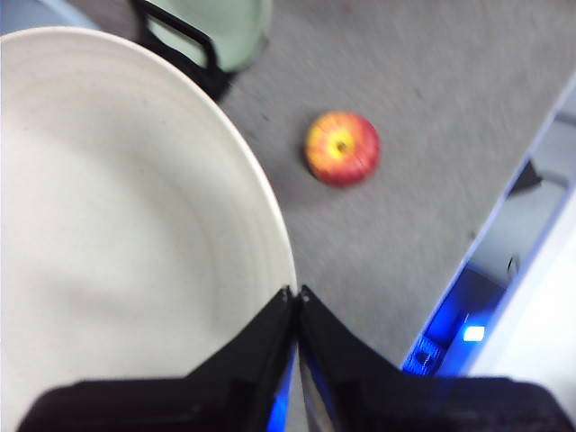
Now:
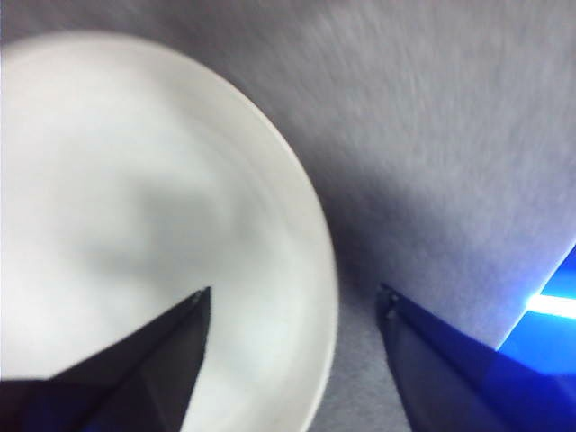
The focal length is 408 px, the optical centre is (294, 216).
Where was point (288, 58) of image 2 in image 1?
[329, 219]
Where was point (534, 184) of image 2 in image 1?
[431, 270]
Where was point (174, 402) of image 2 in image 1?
on the gripper
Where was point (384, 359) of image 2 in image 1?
on the gripper
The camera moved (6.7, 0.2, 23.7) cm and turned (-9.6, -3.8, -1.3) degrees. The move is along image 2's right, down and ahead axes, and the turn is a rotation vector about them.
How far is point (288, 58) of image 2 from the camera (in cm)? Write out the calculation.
Match in image 1: (329, 219)
Lens distortion: small
Without the rotation = (329, 219) rotated by (9.6, 3.8, 1.3) degrees = (358, 151)
Disparity in y = 151 - 58 = 93 px
Pixels from centre = 151 - 216 = -65 px
Depth = (focal length · move down - pixels from centre · move ahead) / disparity = (408 · 0.2 - (-65) · 23.7) / 93 = (81.6 - (-1540.5)) / 93 = 1622.1 / 93 = 17.4 cm
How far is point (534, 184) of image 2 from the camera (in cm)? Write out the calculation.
Match in image 1: (431, 270)
Lens distortion: small
Without the rotation = (431, 270) rotated by (9.6, 3.8, 1.3) degrees = (460, 205)
Disparity in x = 460 - 534 = -74 px
Pixels from centre = 460 - 294 = 166 px
Depth = (focal length · move right - pixels from centre · move ahead) / disparity = (408 · 6.7 - 166 · 23.7) / (-74) = (2733.6 - 3934.2) / (-74) = -1200.6 / (-74) = 16.2 cm
